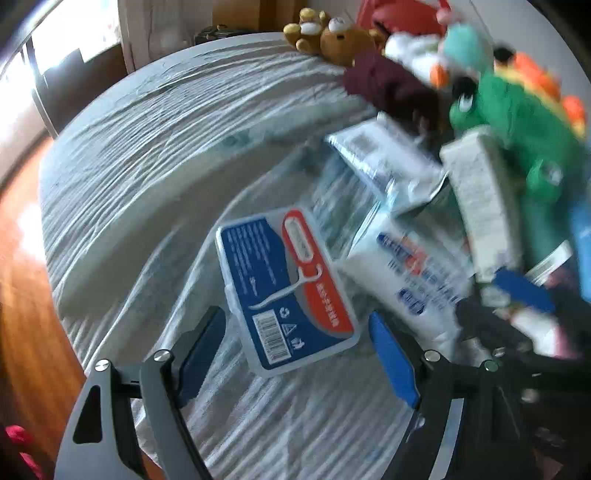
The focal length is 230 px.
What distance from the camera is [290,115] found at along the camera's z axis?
0.225 metres

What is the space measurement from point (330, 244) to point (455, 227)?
120mm

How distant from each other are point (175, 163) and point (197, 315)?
14.3 centimetres

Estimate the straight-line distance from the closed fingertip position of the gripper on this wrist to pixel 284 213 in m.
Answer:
0.058

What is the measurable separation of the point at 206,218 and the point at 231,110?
0.154 metres

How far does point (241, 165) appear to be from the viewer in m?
0.186

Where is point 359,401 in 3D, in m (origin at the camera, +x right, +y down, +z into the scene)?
(0.042, 0.098, 0.121)

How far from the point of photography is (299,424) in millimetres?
111

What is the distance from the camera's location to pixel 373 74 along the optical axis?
198 millimetres

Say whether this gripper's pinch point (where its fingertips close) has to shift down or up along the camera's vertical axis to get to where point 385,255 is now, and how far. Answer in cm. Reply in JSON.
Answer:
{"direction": "up", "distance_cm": 3.2}

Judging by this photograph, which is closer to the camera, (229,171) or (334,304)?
(334,304)

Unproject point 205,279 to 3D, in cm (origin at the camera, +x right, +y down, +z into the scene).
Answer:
(-5.9, 1.9, 14.3)

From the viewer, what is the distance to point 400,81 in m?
0.172

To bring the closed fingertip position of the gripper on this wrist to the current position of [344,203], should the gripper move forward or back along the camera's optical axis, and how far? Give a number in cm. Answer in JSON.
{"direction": "forward", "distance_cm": 5.1}

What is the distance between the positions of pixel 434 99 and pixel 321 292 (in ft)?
0.720

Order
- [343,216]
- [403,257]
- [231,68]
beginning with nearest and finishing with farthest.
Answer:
1. [403,257]
2. [343,216]
3. [231,68]

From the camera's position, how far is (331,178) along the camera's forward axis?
192 millimetres

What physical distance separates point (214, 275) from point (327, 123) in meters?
0.197

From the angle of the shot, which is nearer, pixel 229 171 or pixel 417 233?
pixel 417 233

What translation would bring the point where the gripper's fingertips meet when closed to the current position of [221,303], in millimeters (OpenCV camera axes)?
(-47, -1, 7)

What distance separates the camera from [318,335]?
0.110 meters

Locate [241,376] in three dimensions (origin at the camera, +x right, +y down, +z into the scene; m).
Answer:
(-0.033, 0.076, 0.120)

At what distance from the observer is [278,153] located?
19.7cm

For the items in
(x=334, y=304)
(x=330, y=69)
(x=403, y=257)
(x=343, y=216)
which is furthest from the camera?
(x=330, y=69)

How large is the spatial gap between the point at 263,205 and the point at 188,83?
28.7cm

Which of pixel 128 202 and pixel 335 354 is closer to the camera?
pixel 335 354

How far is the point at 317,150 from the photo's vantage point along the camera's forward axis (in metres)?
0.205
